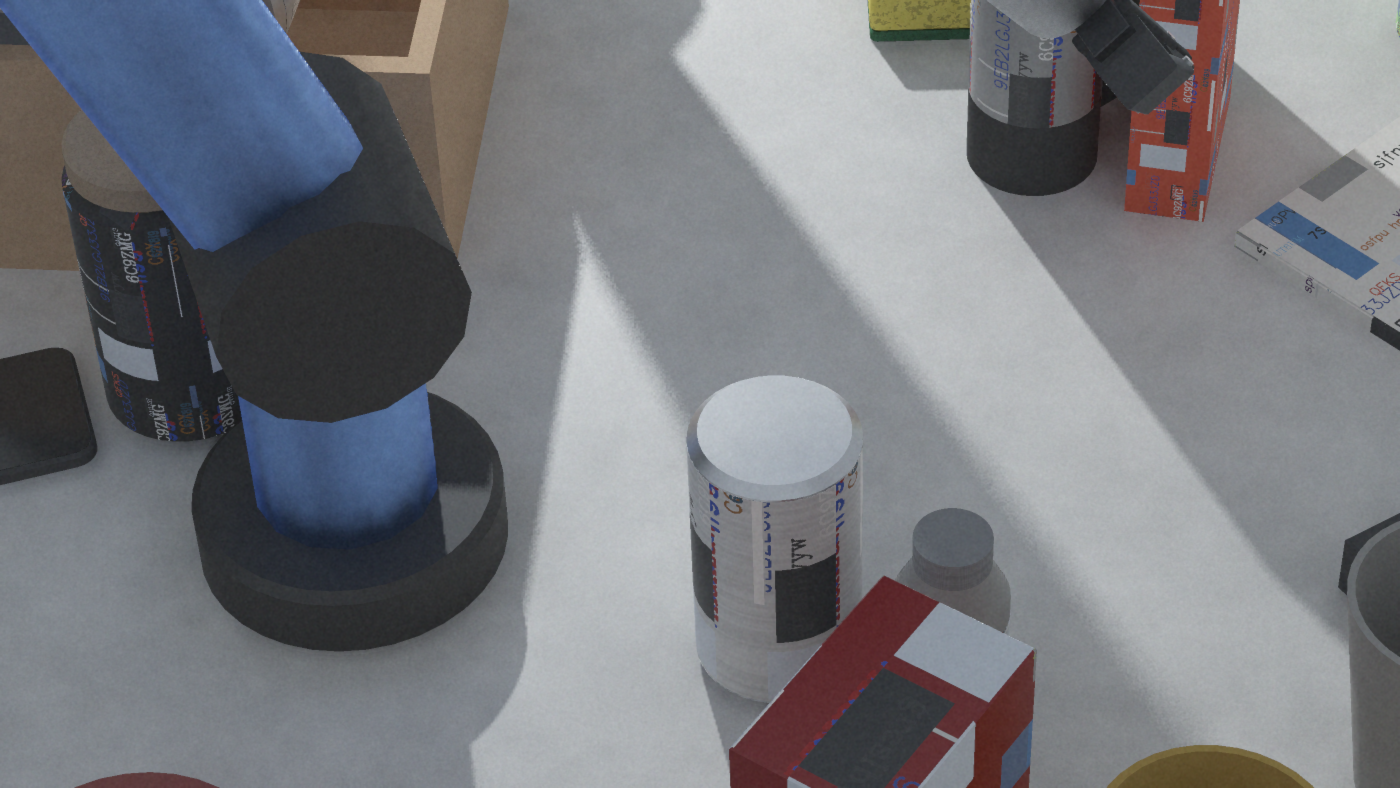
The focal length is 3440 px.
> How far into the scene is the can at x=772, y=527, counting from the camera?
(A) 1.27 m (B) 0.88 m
A
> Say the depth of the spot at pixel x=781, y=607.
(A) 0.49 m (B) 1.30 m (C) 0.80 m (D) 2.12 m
B
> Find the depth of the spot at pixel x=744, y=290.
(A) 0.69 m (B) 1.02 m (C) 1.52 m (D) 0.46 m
C
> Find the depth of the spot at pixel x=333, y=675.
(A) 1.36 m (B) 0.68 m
A
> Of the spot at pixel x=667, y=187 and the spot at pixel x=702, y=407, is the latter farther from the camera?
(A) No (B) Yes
A
